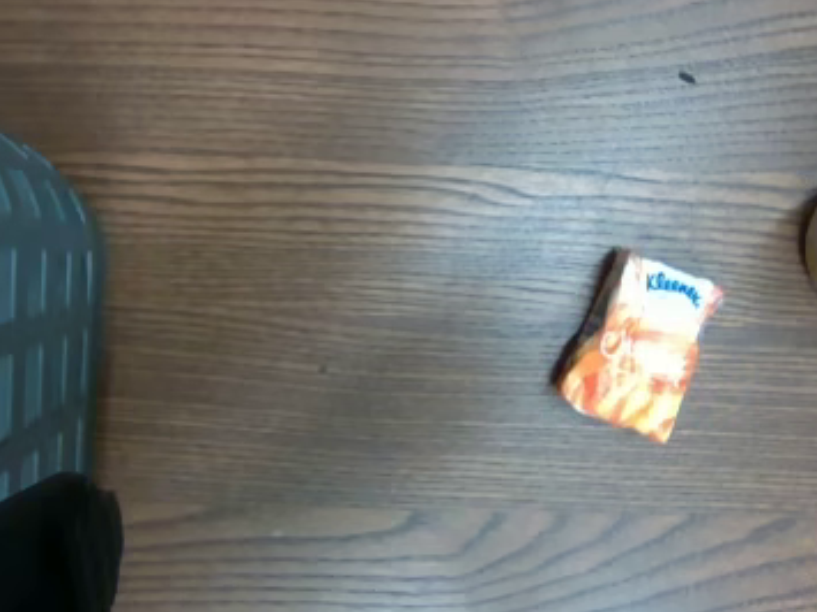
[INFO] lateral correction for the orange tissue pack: 7.3 centimetres to the right
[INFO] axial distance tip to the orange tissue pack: 20.3 centimetres
